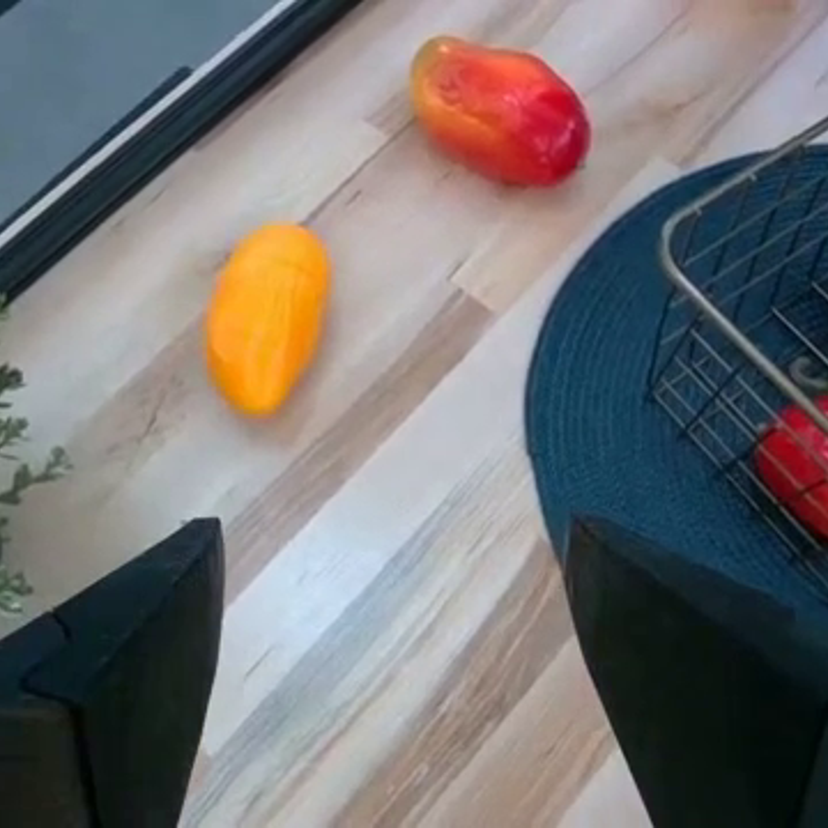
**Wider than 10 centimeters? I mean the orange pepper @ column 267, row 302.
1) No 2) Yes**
1

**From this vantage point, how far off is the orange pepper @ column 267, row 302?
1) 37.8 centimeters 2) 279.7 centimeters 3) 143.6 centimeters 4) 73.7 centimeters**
1

